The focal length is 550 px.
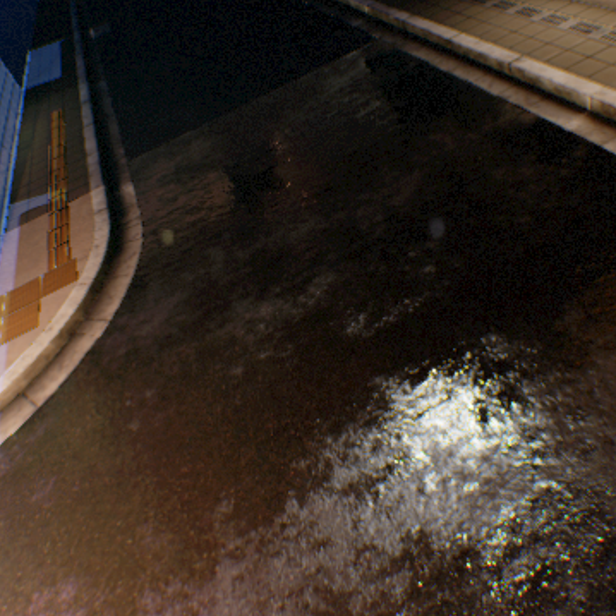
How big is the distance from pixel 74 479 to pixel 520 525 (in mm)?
3586

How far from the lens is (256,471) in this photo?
4.48 metres

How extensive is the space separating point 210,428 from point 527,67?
18.9 ft

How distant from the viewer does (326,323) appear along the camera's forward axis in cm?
525

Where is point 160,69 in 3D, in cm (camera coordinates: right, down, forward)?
(-334, -540, 1162)

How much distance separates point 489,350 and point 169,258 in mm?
3956

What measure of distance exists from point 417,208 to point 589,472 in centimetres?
309

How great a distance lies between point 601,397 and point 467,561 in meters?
1.48

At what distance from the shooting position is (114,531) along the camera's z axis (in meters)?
4.52

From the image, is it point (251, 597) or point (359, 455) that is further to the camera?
point (359, 455)

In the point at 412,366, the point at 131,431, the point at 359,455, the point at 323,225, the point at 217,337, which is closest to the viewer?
the point at 359,455

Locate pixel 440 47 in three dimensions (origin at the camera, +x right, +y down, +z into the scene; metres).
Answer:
(2.06, -4.11, 8.21)

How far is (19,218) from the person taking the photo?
8.22 metres

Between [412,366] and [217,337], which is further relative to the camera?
[217,337]

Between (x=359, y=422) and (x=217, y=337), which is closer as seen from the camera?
(x=359, y=422)

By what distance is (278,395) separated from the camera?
192 inches

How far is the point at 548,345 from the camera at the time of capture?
443cm

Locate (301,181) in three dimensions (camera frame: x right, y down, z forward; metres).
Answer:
(-0.10, -1.68, 6.96)

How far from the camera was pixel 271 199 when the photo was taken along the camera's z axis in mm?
6878

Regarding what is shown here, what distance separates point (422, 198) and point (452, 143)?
3.43 feet

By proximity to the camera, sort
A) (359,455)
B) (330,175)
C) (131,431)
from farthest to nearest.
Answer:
(330,175)
(131,431)
(359,455)

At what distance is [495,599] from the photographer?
3.51 metres

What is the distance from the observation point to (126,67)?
1247cm
